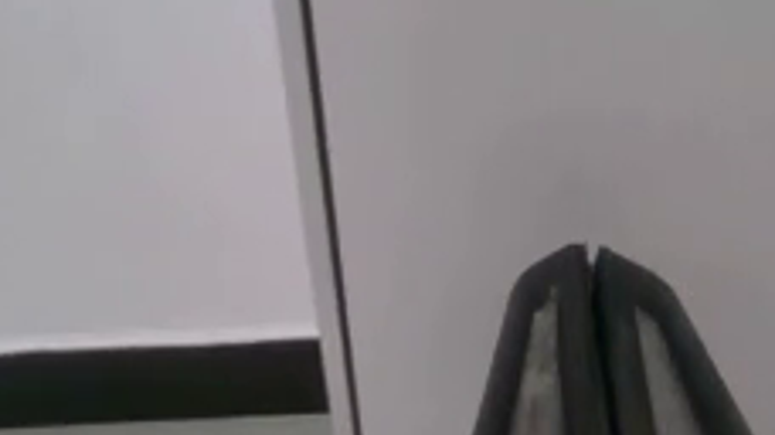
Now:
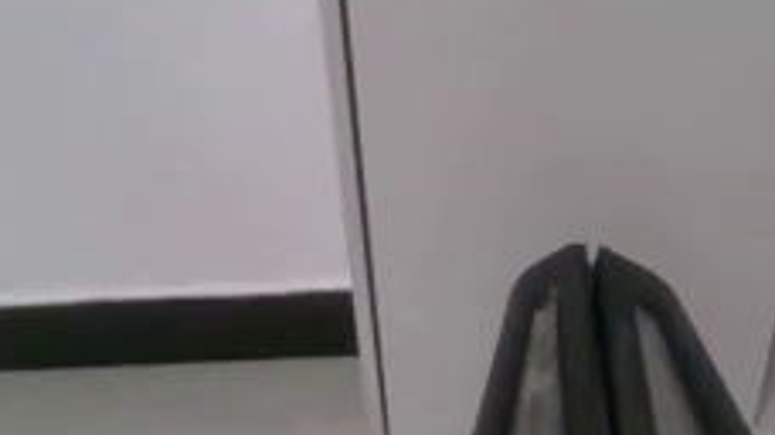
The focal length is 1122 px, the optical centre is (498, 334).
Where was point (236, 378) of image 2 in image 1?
out of view
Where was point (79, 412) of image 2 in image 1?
out of view
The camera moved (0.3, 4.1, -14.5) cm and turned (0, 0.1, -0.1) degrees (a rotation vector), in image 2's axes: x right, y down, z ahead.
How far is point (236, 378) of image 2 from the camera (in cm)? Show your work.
Match in image 1: out of view, so can't triangulate
Estimated depth ≈ 97.7 cm
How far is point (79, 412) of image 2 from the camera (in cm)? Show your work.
Match in image 1: out of view, so can't triangulate
Estimated depth ≈ 95.1 cm
